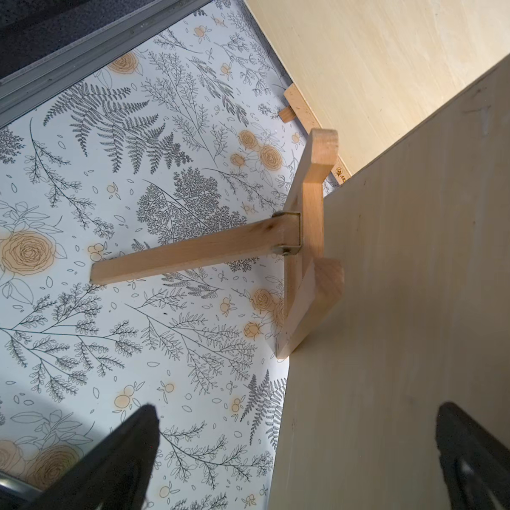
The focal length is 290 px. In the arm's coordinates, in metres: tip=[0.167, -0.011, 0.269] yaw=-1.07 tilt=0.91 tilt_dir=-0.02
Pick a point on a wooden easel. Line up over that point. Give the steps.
Wooden easel: at (288, 234)
Going straight down, the gripper lands at: (162, 365)
Gap right in the picture ≈ 0.031 m
Gap up in the picture ≈ 0.082 m
Picture right, in the arm's axes = (cos(yaw), sin(yaw)) = (cos(-1.07), sin(-1.07)) = (0.480, -0.877)
Picture up, in the arm's axes = (-sin(yaw), cos(yaw)) = (0.877, 0.480)
Move = gap right · picture right + gap up · picture up = 0.031 · (0.480, -0.877) + 0.082 · (0.877, 0.480) = (0.087, 0.012) m
New position = tip + move = (0.167, -0.011) + (0.087, 0.012) = (0.254, 0.001) m
Distance to move = √(0.087² + 0.012²) = 0.088 m
Already lined up (within 0.02 m)? 0.088 ≥ 0.02, so no
